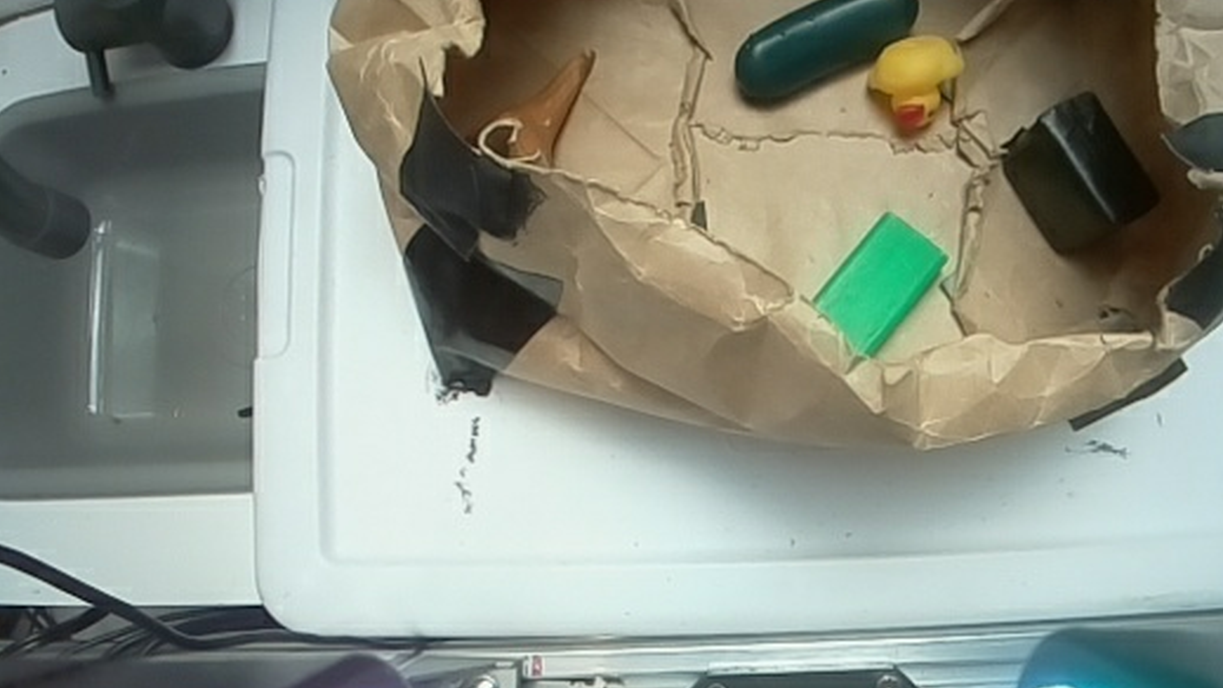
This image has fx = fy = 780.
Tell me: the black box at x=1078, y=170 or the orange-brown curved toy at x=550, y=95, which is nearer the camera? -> black box
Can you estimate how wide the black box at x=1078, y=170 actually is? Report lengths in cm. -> 4.1
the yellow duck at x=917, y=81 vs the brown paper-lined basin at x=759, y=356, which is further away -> yellow duck
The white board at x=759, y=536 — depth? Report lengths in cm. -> 29.5
